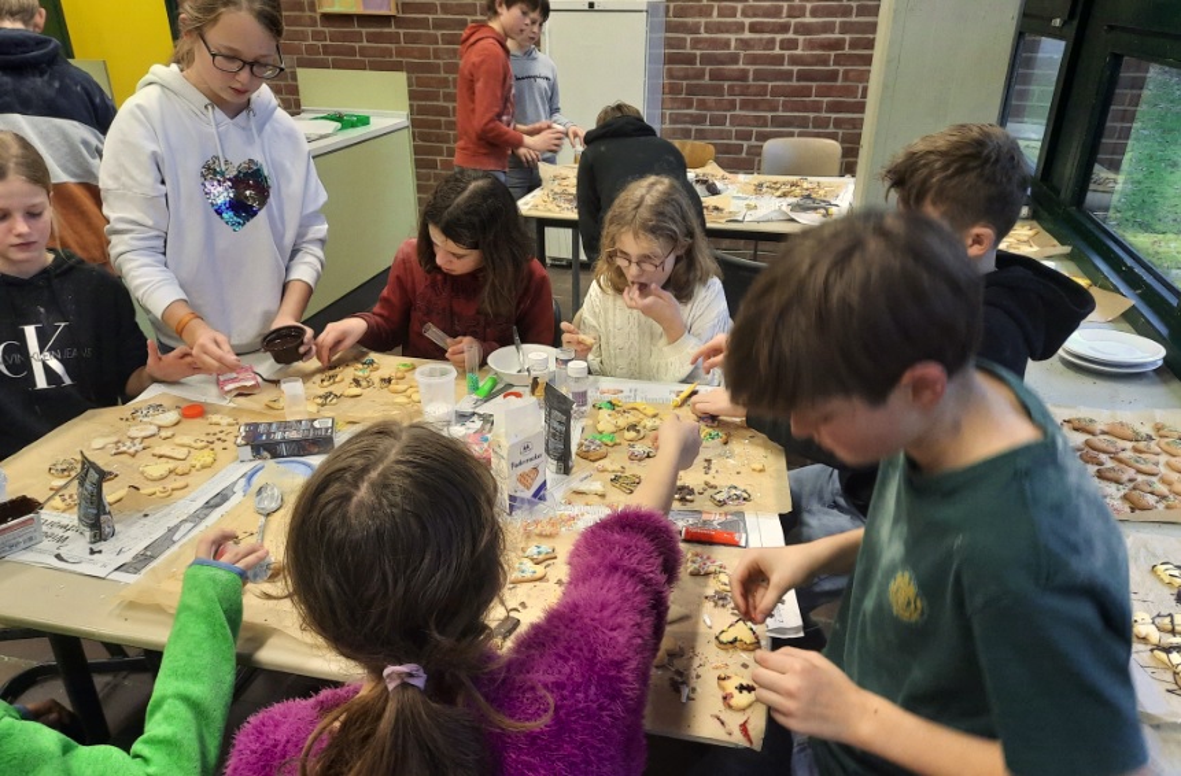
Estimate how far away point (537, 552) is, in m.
1.46
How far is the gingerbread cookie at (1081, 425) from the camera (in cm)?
210.5
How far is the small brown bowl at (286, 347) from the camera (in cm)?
215.2
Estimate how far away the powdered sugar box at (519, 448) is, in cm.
156.5
